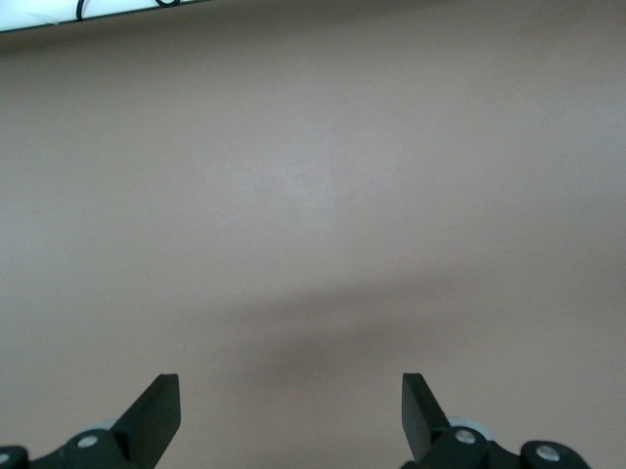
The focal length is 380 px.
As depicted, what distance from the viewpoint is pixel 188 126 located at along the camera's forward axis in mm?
520

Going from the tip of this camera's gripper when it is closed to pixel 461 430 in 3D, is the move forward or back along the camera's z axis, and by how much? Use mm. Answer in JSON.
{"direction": "back", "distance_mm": 58}

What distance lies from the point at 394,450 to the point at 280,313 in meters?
0.252

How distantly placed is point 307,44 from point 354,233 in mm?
266

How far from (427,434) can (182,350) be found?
0.478m

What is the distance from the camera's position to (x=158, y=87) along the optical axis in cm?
51.9

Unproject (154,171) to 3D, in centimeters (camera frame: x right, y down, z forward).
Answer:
(-22.4, -9.3, 52.2)

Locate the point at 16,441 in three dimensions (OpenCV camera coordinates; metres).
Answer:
(-0.423, 0.286, 0.533)

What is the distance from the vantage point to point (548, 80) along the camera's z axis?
0.513 m

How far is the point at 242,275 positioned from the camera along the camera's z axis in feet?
1.719

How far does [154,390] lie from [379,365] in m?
0.435

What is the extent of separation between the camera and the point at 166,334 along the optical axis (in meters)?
0.527

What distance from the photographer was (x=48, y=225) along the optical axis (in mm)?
525

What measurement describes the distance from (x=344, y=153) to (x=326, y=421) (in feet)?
1.226

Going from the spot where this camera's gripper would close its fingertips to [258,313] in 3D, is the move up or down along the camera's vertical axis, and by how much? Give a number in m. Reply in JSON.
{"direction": "down", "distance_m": 0.041}

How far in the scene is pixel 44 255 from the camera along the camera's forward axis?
20.72 inches

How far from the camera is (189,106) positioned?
0.519m

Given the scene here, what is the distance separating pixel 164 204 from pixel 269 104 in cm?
20.0

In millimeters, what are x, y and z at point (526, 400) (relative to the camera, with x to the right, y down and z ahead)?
(293, 225, 523)

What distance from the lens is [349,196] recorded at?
0.520 meters

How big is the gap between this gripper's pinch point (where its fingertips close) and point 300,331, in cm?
36.8

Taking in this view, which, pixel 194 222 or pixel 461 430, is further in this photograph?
pixel 194 222

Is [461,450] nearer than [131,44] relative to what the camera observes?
Yes

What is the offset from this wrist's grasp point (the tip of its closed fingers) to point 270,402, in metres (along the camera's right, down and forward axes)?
(-0.054, 0.167, 0.365)
